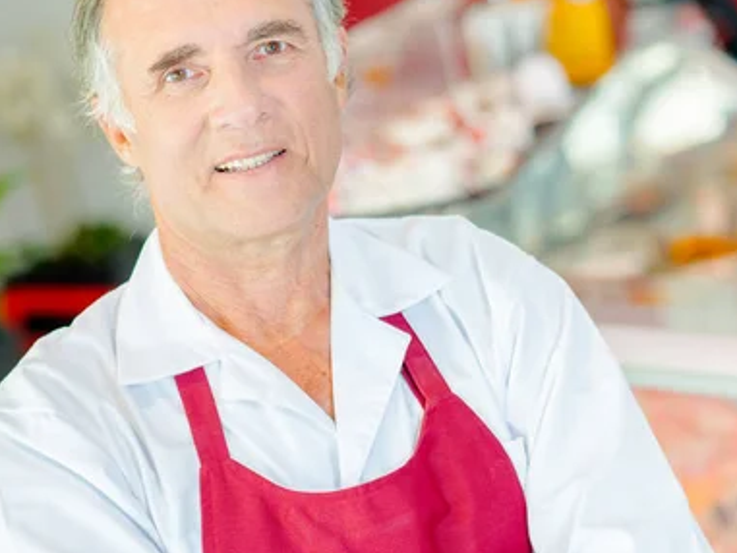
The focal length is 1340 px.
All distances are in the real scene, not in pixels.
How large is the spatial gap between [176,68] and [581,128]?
2.01 meters

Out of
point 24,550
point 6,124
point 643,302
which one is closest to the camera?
point 24,550

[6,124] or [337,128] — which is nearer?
[337,128]

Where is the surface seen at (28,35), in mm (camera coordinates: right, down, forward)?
(-1540, -1093, 6128)

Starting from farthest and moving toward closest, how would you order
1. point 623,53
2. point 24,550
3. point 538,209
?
point 623,53 → point 538,209 → point 24,550

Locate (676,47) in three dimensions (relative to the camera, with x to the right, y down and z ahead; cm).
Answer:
(75, -56, 321)

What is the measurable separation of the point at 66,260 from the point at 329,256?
343 cm

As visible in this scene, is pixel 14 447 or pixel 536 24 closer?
pixel 14 447

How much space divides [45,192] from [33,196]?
0.22 ft

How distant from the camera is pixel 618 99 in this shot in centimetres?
320

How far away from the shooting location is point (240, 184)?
49.0 inches

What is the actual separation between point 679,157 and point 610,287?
36.8 inches

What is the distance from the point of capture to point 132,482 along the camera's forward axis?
125 cm

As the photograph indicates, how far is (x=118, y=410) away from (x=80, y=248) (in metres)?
3.65

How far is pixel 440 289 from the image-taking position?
4.67 feet

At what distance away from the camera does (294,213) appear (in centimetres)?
128

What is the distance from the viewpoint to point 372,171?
10.4 ft

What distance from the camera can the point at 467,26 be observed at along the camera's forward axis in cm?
360

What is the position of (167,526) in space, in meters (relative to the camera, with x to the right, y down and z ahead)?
(-0.19, 0.23, 1.26)

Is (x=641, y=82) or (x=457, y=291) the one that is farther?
(x=641, y=82)

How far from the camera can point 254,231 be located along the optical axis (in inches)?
50.2

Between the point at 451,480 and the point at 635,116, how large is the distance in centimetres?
205

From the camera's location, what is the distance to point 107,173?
20.7 ft
